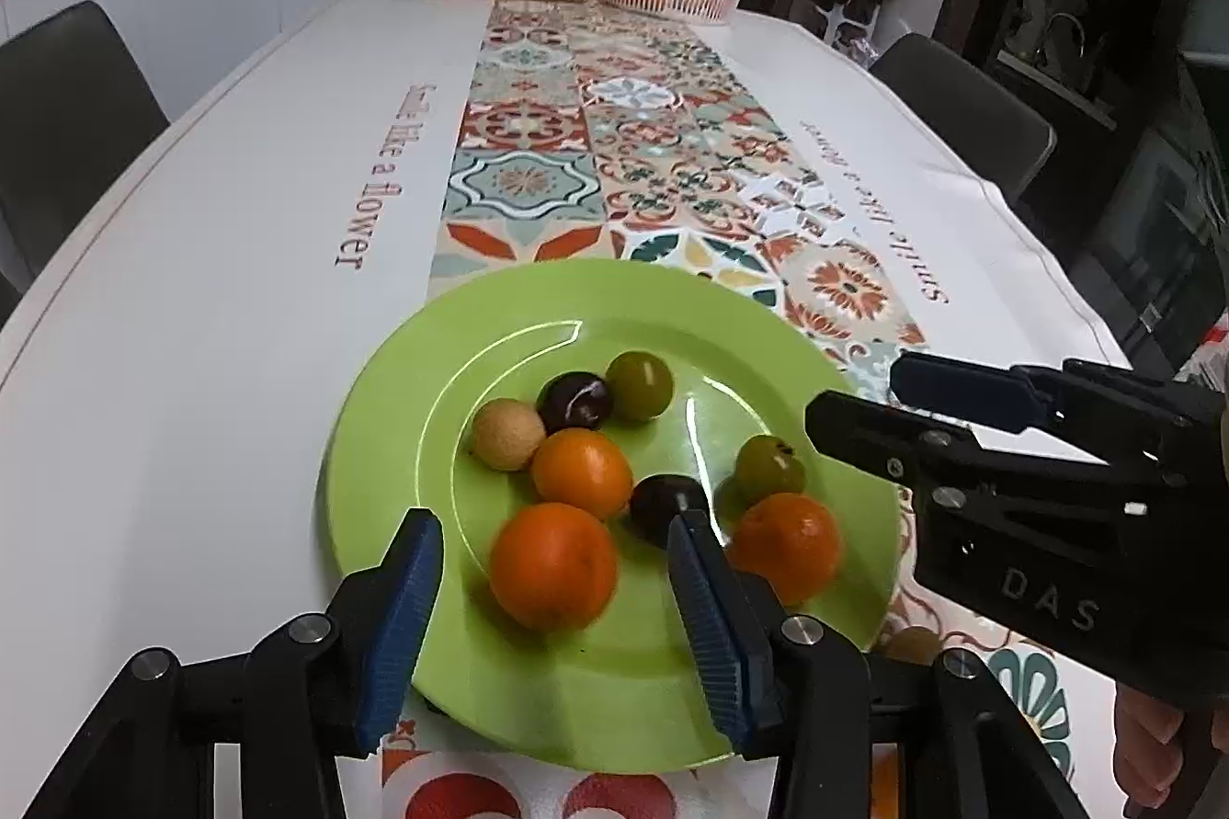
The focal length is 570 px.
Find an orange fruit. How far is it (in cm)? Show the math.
Pixel: (553, 561)
Edges: (489, 566), (617, 566)
Size in the image = 617 − 489 = 128 px
Real size ≈ 3.7 cm
Distance = focal length × real size ÷ size in the image = 570 × 3.7 ÷ 128 = 16.5 cm
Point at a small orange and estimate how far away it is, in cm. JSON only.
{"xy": [789, 540], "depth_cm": 16.1}
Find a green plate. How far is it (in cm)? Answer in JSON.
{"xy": [605, 698], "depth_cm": 15.0}
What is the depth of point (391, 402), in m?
0.21
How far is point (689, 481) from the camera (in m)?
0.19
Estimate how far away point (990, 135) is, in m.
0.50
